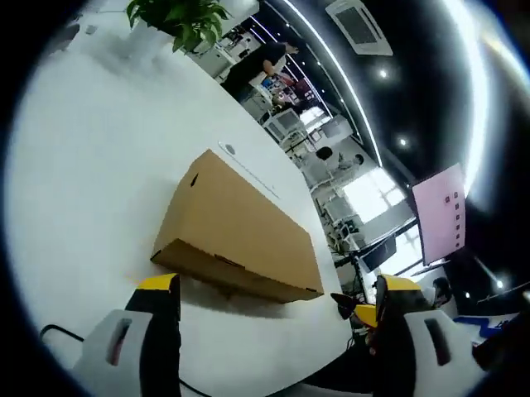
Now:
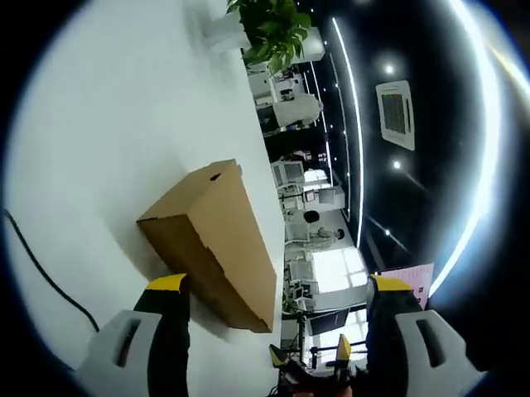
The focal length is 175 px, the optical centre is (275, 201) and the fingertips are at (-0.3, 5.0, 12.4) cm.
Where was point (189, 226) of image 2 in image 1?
[187, 245]
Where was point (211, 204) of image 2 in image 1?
[201, 210]
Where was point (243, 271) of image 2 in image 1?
[268, 253]
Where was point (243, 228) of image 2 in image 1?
[250, 210]
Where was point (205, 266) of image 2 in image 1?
[226, 270]
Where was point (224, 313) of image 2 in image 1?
[271, 296]
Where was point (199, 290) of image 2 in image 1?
[237, 289]
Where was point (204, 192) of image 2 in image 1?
[188, 204]
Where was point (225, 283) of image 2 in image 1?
[253, 275]
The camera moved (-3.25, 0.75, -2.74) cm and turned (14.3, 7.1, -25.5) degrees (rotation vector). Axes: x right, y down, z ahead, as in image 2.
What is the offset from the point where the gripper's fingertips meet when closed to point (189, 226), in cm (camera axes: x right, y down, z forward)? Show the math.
Match in image 1: (187, 245)
Lens distortion: too large to triangulate
Depth by eye ≈ 14.4 cm
Right of the camera ≈ -7.7 cm
Down from the camera ≈ 2.2 cm
From the fingertips = (right, down, depth) - fingertips = (-7.7, 2.2, 14.4) - (-0.3, 5.0, 12.4) = (-7.4, -2.8, 2.0) cm
Between the fingers? no
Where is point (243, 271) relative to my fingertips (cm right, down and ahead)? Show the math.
Match in image 1: (268, 253)
Lens distortion: small
Corrected for the turn = (268, 253) rotated by (-14.3, -7.1, 25.5) degrees = (209, 291)
Parallax in x = 209 - 243 = -34 px
Pixels from centre = 209 - 275 = -66 px
Depth = (focal length × move right - pixels from centre × move ahead) / parallax = (175 × (-3.25) - (-66) × (-2.74)) / (-34) = (-568.75 - 180.84) / (-34) = -749.59 / (-34) = 22.0 cm
Right of the camera ≈ -4.2 cm
Down from the camera ≈ 9.5 cm
From the fingertips = (right, down, depth) - fingertips = (-4.2, 9.5, 22.0) - (-0.3, 5.0, 12.4) = (-3.9, 4.5, 9.6) cm
Between the fingers? no
